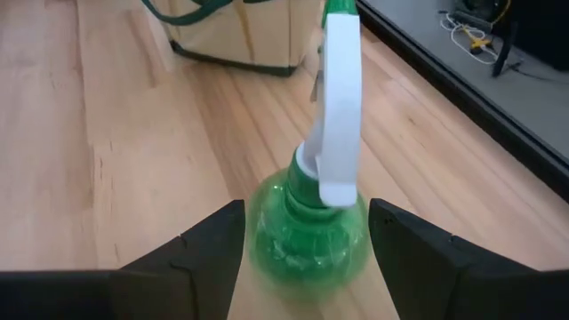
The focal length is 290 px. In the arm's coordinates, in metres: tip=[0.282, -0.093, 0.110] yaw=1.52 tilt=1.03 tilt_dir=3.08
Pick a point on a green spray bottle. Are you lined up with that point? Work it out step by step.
Green spray bottle: at (307, 209)
Spot straight below the gripper: (297, 273)
Error right in the image ≈ 0.002 m
Error up in the image ≈ 0.018 m
Image right, in the arm's axes = (cos(yaw), sin(yaw)) = (cos(1.52), sin(1.52)) = (0.051, 0.999)
Image up, in the arm's axes = (-sin(yaw), cos(yaw)) = (-0.999, 0.051)
Move = error right × image right + error up × image up = 0.002 × (0.051, 0.999) + 0.018 × (-0.999, 0.051) = (-0.018, 0.003) m
Target = tip + move = (0.282, -0.093) + (-0.018, 0.003) = (0.264, -0.090) m
Distance to move = √((-0.018)² + 0.003²) = 0.018 m
Lined up (within 0.02 m)? 0.018 < 0.02, so yes
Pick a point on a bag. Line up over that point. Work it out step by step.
Bag: at (250, 35)
Spot straight below the gripper: (297, 273)
Error right in the image ≈ -0.044 m
Error up in the image ≈ 0.241 m
Image right, in the arm's axes = (cos(yaw), sin(yaw)) = (cos(1.52), sin(1.52)) = (0.051, 0.999)
Image up, in the arm's axes = (-sin(yaw), cos(yaw)) = (-0.999, 0.051)
Move = error right × image right + error up × image up = -0.044 × (0.051, 0.999) + 0.241 × (-0.999, 0.051) = (-0.243, -0.032) m
Target = tip + move = (0.282, -0.093) + (-0.243, -0.032) = (0.039, -0.125) m
Distance to move = √((-0.243)² + (-0.032)²) = 0.245 m
Lined up already (within 0.02 m)? 0.245 ≥ 0.02, so no
